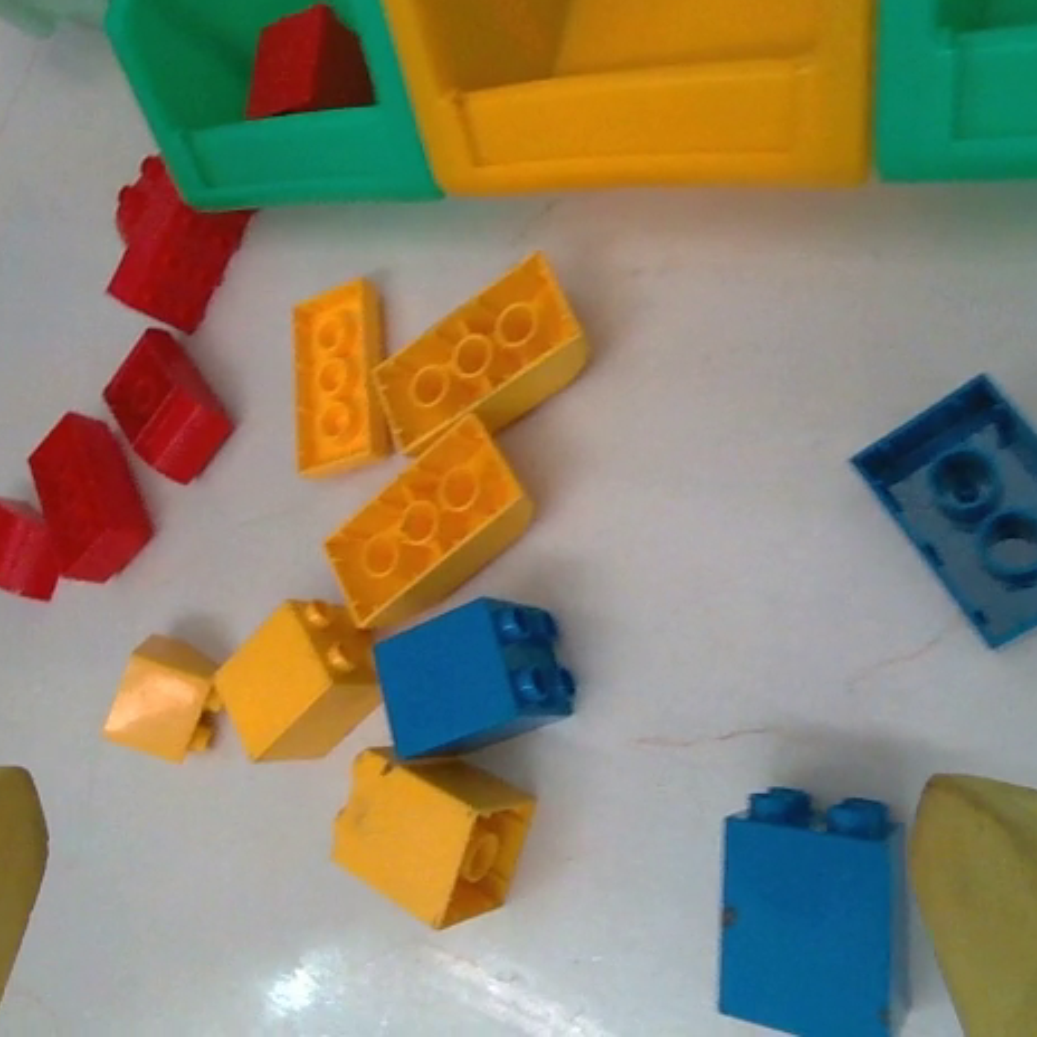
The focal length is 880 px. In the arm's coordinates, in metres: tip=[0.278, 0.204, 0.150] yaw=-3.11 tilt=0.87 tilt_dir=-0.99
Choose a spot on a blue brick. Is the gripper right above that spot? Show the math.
Blue brick: at (1009, 528)
Spot straight below the gripper: (780, 766)
Error right in the picture ≈ 0.053 m
Error up in the picture ≈ 0.049 m
Picture right, in the arm's axes = (cos(yaw), sin(yaw)) = (cos(-3.11), sin(-3.11)) = (-1.000, -0.032)
Picture up, in the arm's axes = (-sin(yaw), cos(yaw)) = (0.032, -1.000)
Move = error right * picture right + error up * picture up = 0.053 * (-1.000, -0.032) + 0.049 * (0.032, -1.000) = (-0.051, -0.051) m
New position = tip + move = (0.278, 0.204) + (-0.051, -0.051) = (0.227, 0.153) m
Distance to move = sqrt((-0.051)^2 + (-0.051)^2) = 0.072 m
Lined up (within 0.02 m)? 0.072 >= 0.02, so no
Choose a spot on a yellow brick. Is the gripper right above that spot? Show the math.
Yellow brick: at (432, 830)
Spot straight below the gripper: (780, 766)
Error right in the picture ≈ -0.079 m
Error up in the picture ≈ -0.017 m
Picture right, in the arm's axes = (cos(yaw), sin(yaw)) = (cos(-3.11), sin(-3.11)) = (-1.000, -0.032)
Picture up, in the arm's axes = (-sin(yaw), cos(yaw)) = (0.032, -1.000)
Move = error right * picture right + error up * picture up = -0.079 * (-1.000, -0.032) + (-0.017) * (0.032, -1.000) = (0.078, 0.020) m
New position = tip + move = (0.278, 0.204) + (0.078, 0.020) = (0.356, 0.224) m
Distance to move = sqrt(0.078^2 + 0.020^2) = 0.081 m
Lined up (within 0.02 m)? 0.081 >= 0.02, so no
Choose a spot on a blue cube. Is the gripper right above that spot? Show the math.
Blue cube: at (814, 886)
Spot straight below the gripper: (780, 766)
Error right in the picture ≈ 0.011 m
Error up in the picture ≈ -0.021 m
Picture right, in the arm's axes = (cos(yaw), sin(yaw)) = (cos(-3.11), sin(-3.11)) = (-1.000, -0.032)
Picture up, in the arm's axes = (-sin(yaw), cos(yaw)) = (0.032, -1.000)
Move = error right * picture right + error up * picture up = 0.011 * (-1.000, -0.032) + (-0.021) * (0.032, -1.000) = (-0.012, 0.021) m
New position = tip + move = (0.278, 0.204) + (-0.012, 0.021) = (0.266, 0.225) m
Distance to move = sqrt((-0.012)^2 + 0.021^2) = 0.024 m
Lined up (within 0.02 m)? 0.024 >= 0.02, so no
